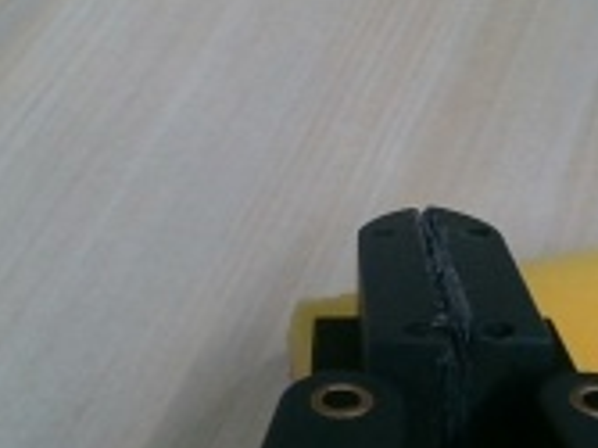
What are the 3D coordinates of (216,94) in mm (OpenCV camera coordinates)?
(-17, -27, 163)

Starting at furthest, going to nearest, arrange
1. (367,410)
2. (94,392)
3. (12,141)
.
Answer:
(12,141) → (94,392) → (367,410)

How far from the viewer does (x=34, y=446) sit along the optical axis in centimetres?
13.0

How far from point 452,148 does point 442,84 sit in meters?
0.016

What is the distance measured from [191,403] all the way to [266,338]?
17 mm

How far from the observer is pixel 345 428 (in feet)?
0.223

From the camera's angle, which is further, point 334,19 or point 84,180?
point 334,19

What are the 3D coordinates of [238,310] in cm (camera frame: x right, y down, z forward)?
(-1.1, 1.6, 14.3)

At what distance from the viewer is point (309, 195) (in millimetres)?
154

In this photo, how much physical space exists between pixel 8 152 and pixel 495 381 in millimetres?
112

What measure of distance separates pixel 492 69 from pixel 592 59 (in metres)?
0.025

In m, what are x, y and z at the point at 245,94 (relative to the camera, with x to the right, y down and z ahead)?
(-0.011, -0.027, 0.164)

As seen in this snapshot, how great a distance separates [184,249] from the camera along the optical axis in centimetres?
14.7

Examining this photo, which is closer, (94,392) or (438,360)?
(438,360)

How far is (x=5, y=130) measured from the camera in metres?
0.156

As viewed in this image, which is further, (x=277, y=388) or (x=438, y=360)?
(x=277, y=388)

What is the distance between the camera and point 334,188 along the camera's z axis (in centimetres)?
15.5

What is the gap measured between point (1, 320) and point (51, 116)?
0.043 meters

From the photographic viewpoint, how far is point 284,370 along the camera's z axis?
0.138 meters

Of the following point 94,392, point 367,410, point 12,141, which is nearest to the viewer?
point 367,410

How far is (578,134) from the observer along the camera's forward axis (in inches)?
6.49

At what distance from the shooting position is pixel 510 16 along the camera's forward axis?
179 millimetres
